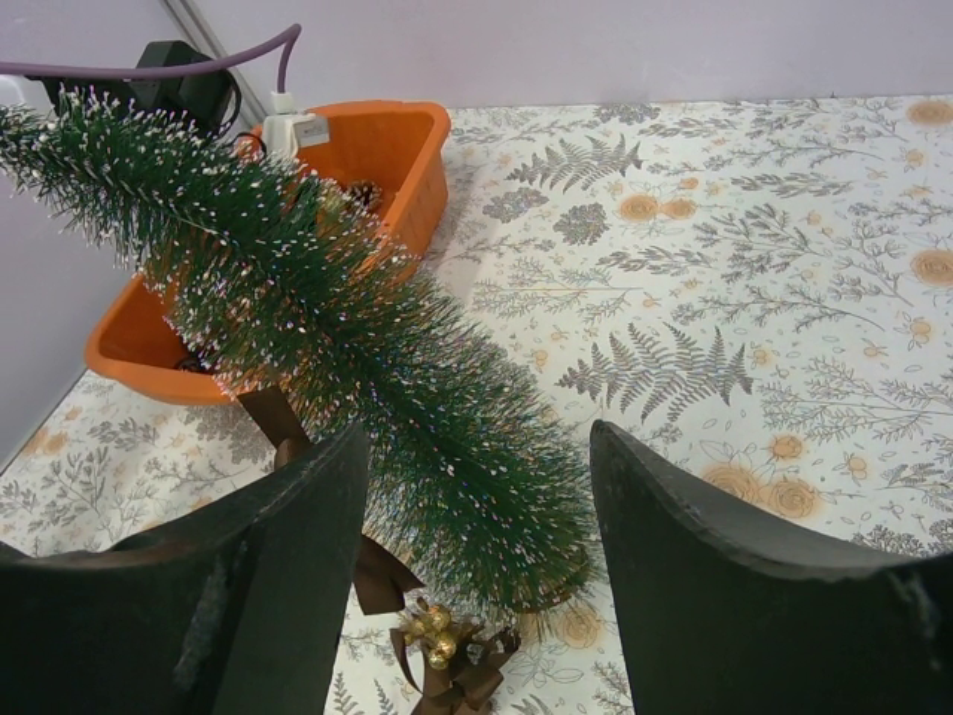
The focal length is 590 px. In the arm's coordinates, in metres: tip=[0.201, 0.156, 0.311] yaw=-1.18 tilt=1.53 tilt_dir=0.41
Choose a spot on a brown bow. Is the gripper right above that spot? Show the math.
Brown bow: pixel (381, 580)
Where the gripper would land: (624, 660)
Gap right in the image ≈ -0.082 m
Gap up in the image ≈ 0.006 m
Image right, in the arm's axes = (cos(yaw), sin(yaw)) = (cos(-1.18), sin(-1.18)) = (0.381, -0.925)
Image up, in the arm's axes = (-sin(yaw), cos(yaw)) = (0.925, 0.381)
Move = gap right * image right + gap up * image up = -0.082 * (0.381, -0.925) + 0.006 * (0.925, 0.381) = (-0.026, 0.078) m
Target = tip + move = (0.201, 0.156) + (-0.026, 0.078) = (0.175, 0.234) m
Length of the move = sqrt((-0.026)^2 + 0.078^2) = 0.082 m
Lined up (within 0.02 m)? 0.082 >= 0.02, so no
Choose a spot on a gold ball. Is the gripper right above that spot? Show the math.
Gold ball: pixel (444, 644)
Where the gripper would land: (624, 660)
Gap right in the image ≈ -0.089 m
Gap up in the image ≈ -0.001 m
Image right, in the arm's axes = (cos(yaw), sin(yaw)) = (cos(-1.18), sin(-1.18)) = (0.381, -0.925)
Image up, in the arm's axes = (-sin(yaw), cos(yaw)) = (0.925, 0.381)
Move = gap right * image right + gap up * image up = -0.089 * (0.381, -0.925) + (-0.001) * (0.925, 0.381) = (-0.035, 0.082) m
Target = tip + move = (0.201, 0.156) + (-0.035, 0.082) = (0.166, 0.238) m
Length of the move = sqrt((-0.035)^2 + 0.082^2) = 0.089 m
Lined up (within 0.02 m)? 0.089 >= 0.02, so no
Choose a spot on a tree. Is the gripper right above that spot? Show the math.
Tree: pixel (289, 289)
Where the gripper would land: (624, 660)
Gap right in the image ≈ -0.076 m
Gap up in the image ≈ 0.081 m
Image right, in the arm's axes = (cos(yaw), sin(yaw)) = (cos(-1.18), sin(-1.18)) = (0.381, -0.925)
Image up, in the arm's axes = (-sin(yaw), cos(yaw)) = (0.925, 0.381)
Move = gap right * image right + gap up * image up = -0.076 * (0.381, -0.925) + 0.081 * (0.925, 0.381) = (0.046, 0.101) m
Target = tip + move = (0.201, 0.156) + (0.046, 0.101) = (0.247, 0.257) m
Length of the move = sqrt(0.046^2 + 0.101^2) = 0.111 m
Lined up (within 0.02 m)? 0.111 >= 0.02, so no
